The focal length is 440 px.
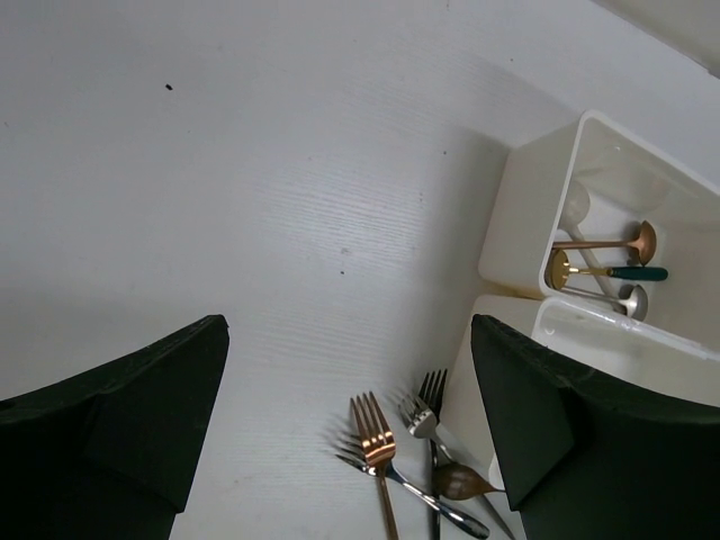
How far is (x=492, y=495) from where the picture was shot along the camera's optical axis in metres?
0.423

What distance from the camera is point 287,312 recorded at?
33.6 centimetres

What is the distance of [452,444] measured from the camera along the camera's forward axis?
40.0 centimetres

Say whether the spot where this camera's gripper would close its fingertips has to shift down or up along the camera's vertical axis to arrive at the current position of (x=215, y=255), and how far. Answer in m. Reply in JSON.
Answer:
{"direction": "up", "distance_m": 0.031}

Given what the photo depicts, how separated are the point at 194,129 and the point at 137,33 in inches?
2.68

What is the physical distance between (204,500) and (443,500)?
212 mm

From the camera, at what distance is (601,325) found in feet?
1.101

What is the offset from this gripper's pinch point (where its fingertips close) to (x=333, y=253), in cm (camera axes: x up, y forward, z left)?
(3.4, 19.7, 1.7)

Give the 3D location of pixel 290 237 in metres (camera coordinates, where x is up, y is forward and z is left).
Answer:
(0.029, 0.333, 0.055)

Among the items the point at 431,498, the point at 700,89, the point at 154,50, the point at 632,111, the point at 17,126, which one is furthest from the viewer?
the point at 700,89

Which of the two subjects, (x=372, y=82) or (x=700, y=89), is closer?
(x=372, y=82)

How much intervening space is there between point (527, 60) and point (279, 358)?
13.67 inches

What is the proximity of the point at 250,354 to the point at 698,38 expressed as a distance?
56.0 centimetres

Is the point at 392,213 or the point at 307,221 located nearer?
the point at 307,221

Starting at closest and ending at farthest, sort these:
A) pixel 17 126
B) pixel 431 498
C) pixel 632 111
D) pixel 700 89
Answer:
1. pixel 17 126
2. pixel 431 498
3. pixel 632 111
4. pixel 700 89

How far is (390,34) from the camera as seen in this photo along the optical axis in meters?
0.352

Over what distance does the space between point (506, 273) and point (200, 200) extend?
0.778 feet

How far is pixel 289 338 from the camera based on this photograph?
33.7cm

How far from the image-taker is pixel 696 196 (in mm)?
396

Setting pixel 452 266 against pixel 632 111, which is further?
pixel 632 111

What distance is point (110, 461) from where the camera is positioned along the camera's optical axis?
8.2 cm

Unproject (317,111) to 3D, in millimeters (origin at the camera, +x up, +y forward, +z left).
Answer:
(125, 334, 35)

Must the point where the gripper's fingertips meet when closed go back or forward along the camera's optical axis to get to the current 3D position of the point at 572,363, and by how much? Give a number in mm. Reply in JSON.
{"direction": "back", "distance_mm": 53}

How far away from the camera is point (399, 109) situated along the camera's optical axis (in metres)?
0.360

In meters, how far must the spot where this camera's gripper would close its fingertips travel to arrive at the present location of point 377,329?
0.218

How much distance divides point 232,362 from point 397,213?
6.90 inches

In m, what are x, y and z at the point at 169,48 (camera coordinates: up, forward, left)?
(0.153, 0.293, 0.130)
